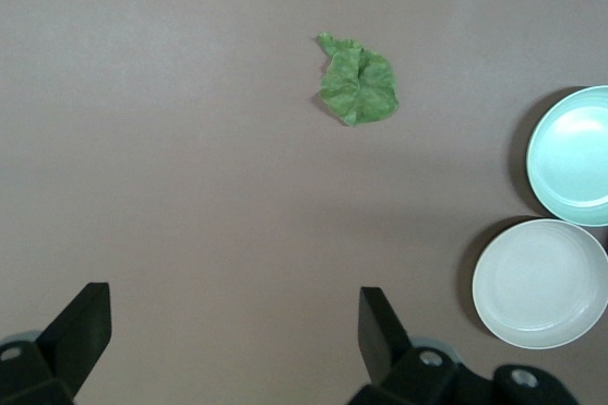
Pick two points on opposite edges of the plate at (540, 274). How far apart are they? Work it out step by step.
Real size ≈ 19.5 cm
Edge pixels: (540, 219), (540, 348)
Size in pixels = 348 - 219 = 129 px
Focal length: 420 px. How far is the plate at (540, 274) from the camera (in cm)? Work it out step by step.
Distance = focal length × real size / size in pixels = 420 × 19.5 / 129 = 63.5 cm
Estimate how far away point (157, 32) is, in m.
0.598
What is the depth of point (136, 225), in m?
0.633
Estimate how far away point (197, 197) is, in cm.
62.6
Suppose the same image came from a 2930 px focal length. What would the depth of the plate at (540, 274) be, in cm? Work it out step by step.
Distance = focal length × real size / size in pixels = 2930 × 19.5 / 129 = 442.9 cm
